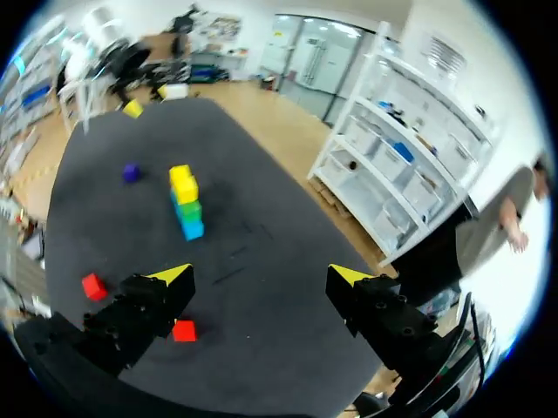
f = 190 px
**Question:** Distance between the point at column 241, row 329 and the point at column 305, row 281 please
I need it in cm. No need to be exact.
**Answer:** 15

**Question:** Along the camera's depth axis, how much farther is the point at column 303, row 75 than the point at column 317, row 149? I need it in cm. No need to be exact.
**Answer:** 70

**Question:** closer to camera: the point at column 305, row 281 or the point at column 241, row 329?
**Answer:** point at column 241, row 329

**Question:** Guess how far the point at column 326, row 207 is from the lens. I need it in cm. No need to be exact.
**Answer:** 161

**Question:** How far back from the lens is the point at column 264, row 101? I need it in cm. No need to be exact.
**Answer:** 308

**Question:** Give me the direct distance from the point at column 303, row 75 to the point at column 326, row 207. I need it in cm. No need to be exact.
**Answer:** 302

